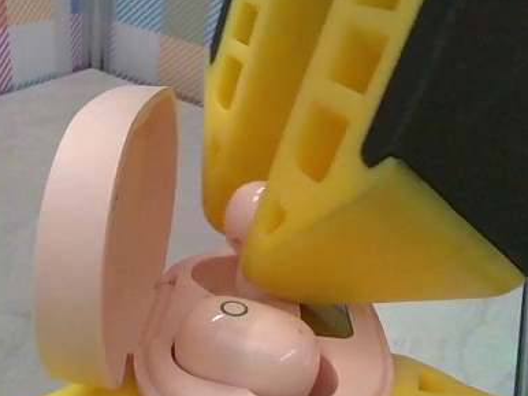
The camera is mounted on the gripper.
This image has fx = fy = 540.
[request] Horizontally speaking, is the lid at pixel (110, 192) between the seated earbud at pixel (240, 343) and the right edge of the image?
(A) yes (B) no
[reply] B
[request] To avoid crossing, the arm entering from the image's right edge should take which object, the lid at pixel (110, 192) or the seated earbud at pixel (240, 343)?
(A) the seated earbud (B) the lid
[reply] A
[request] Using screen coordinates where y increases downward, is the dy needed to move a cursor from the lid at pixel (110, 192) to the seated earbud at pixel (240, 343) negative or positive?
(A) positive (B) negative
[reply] A
